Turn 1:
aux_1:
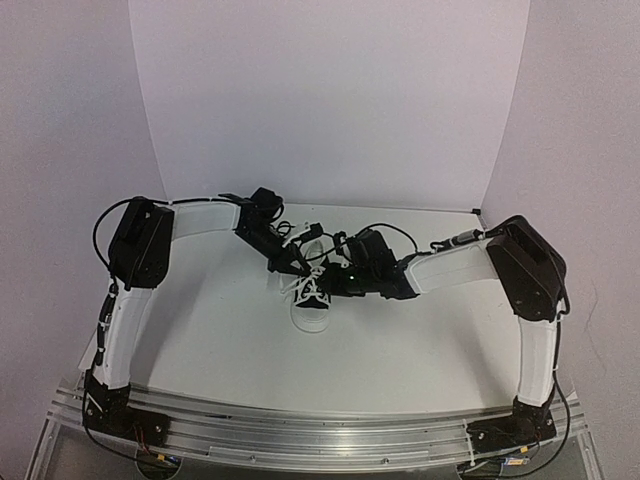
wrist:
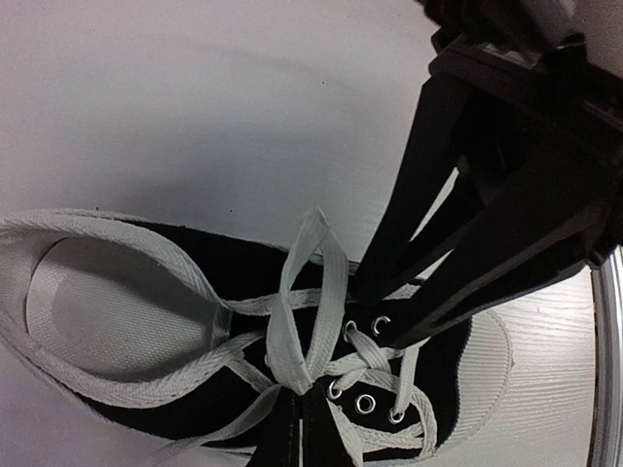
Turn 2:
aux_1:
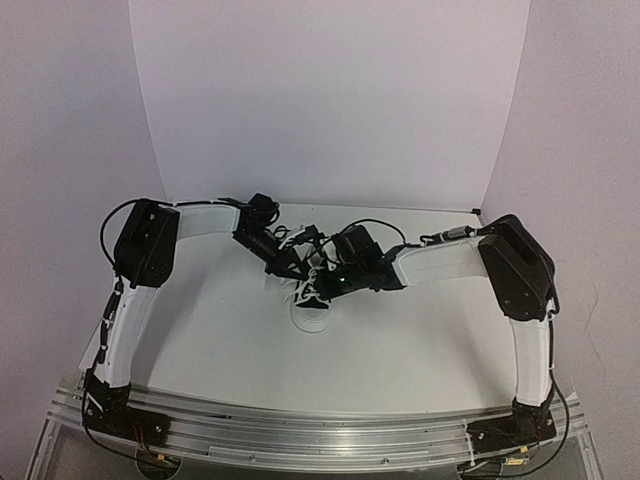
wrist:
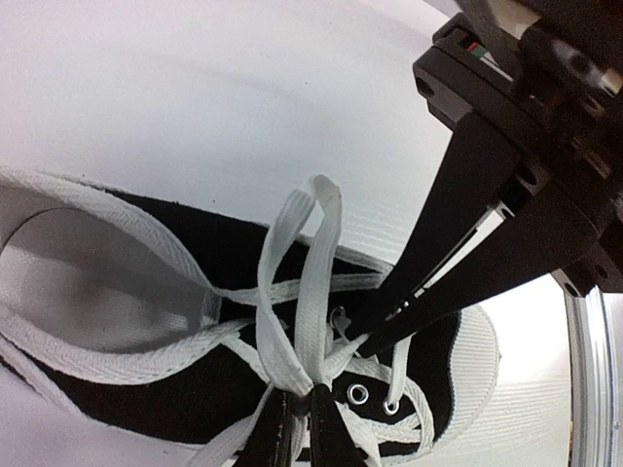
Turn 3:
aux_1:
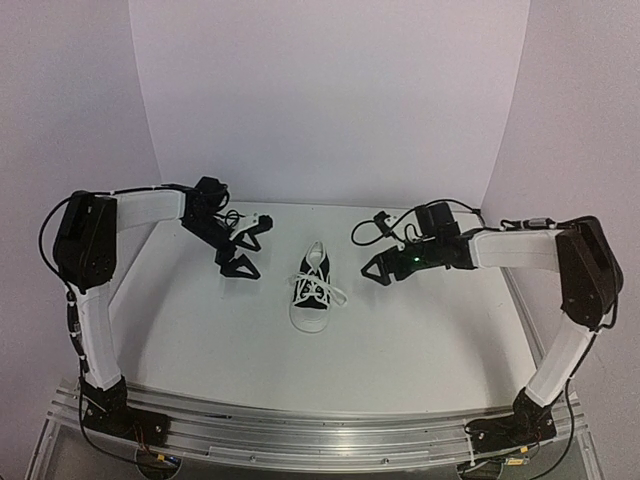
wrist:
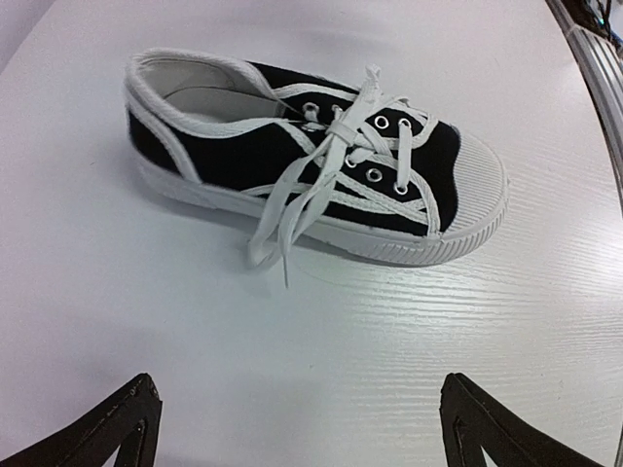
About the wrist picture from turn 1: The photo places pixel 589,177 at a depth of 5.4 cm.
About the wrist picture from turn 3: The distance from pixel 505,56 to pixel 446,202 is 24.0 cm.
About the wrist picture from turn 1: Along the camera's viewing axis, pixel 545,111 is 6.4 cm out.
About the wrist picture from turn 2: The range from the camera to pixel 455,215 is 8.2 cm.
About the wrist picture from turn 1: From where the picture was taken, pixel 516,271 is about 9.6 cm away.
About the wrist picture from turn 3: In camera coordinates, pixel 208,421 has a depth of 17.2 cm.
